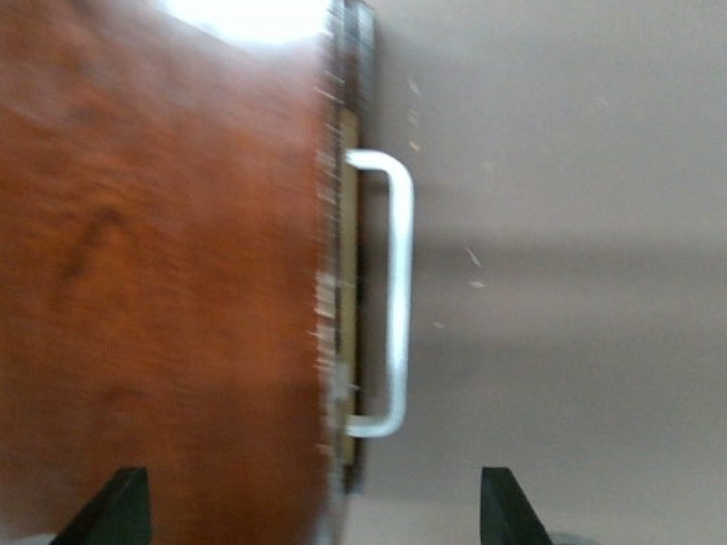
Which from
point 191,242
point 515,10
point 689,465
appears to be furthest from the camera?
point 689,465

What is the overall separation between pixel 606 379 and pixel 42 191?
1.439 ft

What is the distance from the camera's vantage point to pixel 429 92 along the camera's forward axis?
1.406 feet

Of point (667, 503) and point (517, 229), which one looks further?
point (667, 503)

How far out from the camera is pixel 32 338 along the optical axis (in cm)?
27.7

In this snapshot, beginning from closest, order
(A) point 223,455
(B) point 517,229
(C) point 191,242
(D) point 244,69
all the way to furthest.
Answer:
(D) point 244,69
(C) point 191,242
(A) point 223,455
(B) point 517,229

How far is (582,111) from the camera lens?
1.391ft

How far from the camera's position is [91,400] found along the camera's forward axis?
285 mm

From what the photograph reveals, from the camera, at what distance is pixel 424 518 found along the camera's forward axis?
53.4 centimetres

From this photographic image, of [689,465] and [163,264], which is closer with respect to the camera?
[163,264]

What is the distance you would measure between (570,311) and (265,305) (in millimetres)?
297

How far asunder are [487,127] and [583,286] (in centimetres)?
15.1

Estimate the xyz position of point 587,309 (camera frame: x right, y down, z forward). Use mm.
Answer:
(184, 30, 466)

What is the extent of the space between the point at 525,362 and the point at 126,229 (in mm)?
347

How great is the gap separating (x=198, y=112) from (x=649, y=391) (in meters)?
0.429

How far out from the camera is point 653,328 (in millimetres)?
465

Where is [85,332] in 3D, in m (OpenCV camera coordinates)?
(-0.137, 0.030, 0.275)

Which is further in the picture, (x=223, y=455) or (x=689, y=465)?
(x=689, y=465)

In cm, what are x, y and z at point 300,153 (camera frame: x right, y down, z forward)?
(-2.7, -5.1, 24.2)

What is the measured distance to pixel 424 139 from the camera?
43.8cm

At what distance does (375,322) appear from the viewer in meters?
0.482

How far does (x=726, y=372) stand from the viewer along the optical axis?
0.471 meters

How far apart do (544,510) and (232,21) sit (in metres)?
0.488
